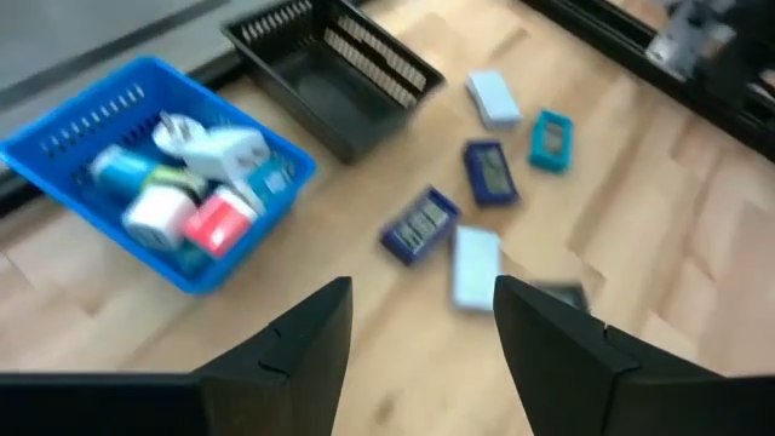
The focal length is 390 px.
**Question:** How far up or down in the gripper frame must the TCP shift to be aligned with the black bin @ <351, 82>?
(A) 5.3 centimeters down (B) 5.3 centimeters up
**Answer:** B

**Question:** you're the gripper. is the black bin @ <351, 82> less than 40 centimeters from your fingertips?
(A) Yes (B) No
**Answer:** A

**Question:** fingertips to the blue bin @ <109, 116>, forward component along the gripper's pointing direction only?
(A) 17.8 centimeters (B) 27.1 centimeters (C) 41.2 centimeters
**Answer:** A

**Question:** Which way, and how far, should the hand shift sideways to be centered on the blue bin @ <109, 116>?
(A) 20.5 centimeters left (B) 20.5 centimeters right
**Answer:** A

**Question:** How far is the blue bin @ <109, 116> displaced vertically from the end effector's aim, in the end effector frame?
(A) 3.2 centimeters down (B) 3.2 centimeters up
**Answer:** B

